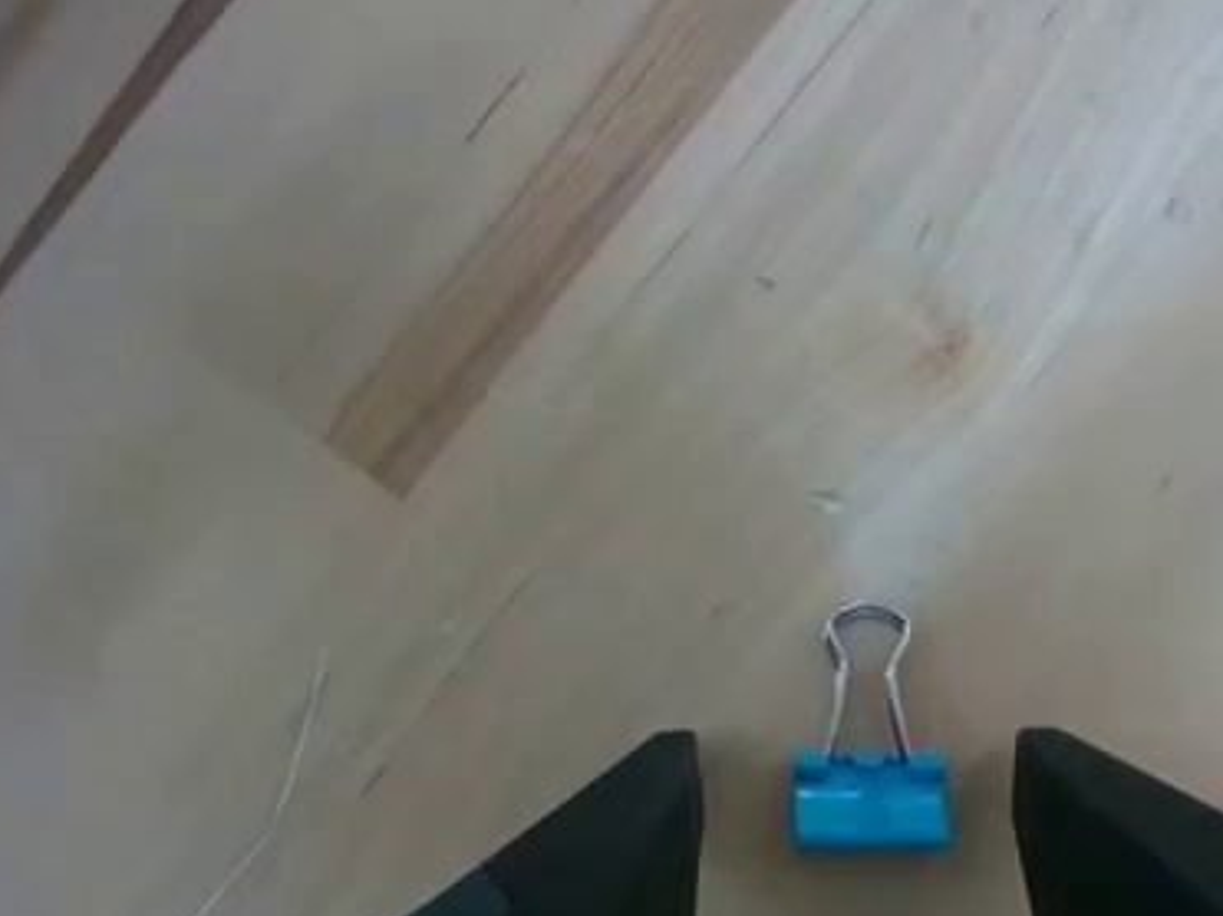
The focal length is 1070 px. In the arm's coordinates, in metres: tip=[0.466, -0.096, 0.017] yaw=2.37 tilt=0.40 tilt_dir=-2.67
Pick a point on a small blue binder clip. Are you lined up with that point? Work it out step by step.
Small blue binder clip: pixel (865, 799)
Going straight down, the gripper lands at: (852, 773)
Offset right in the image: about 0.001 m
Offset up in the image: about -0.003 m
Image right, in the arm's axes = (cos(yaw), sin(yaw)) = (cos(2.37), sin(2.37)) = (-0.717, 0.697)
Image up, in the arm's axes = (-sin(yaw), cos(yaw)) = (-0.697, -0.717)
Move = offset right * image right + offset up * image up = 0.001 * (-0.717, 0.697) + (-0.003) * (-0.697, -0.717) = (0.001, 0.003) m
New position = tip + move = (0.466, -0.096) + (0.001, 0.003) = (0.467, -0.093) m
Distance to move = sqrt(0.001^2 + 0.003^2) = 0.003 m
Lined up (within 0.02 m)? 0.003 < 0.02, so yes
